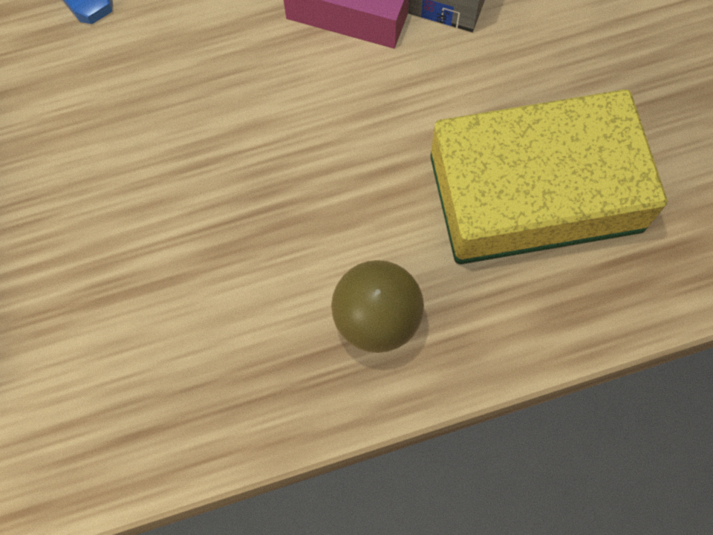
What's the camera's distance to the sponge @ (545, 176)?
Close to 14.2 in.
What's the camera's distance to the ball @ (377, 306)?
Close to 13.3 in.
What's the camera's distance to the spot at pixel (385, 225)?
Close to 15.4 in.
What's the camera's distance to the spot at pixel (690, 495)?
Close to 42.4 in.
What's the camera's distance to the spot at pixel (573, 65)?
Close to 16.5 in.
